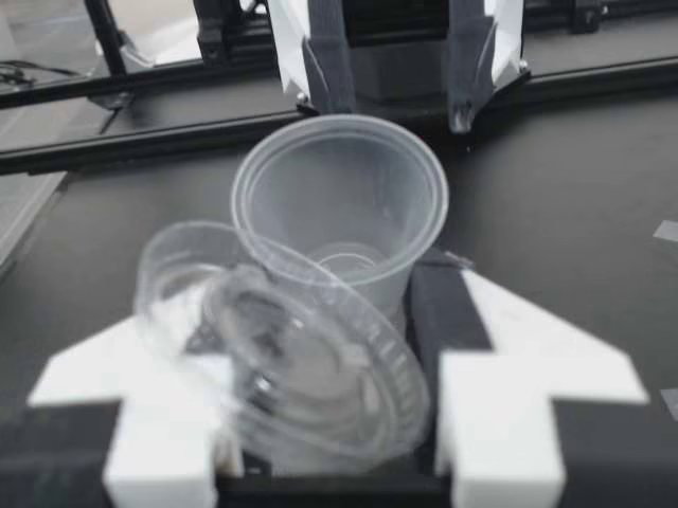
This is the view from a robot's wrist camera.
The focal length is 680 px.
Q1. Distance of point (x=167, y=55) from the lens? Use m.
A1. 0.80 m

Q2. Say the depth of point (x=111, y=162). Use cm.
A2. 62 cm

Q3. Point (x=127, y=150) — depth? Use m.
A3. 0.62 m

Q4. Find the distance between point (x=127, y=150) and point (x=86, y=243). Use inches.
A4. 6 in

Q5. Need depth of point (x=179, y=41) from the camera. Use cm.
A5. 81 cm

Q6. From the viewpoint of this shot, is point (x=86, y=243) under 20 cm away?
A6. No

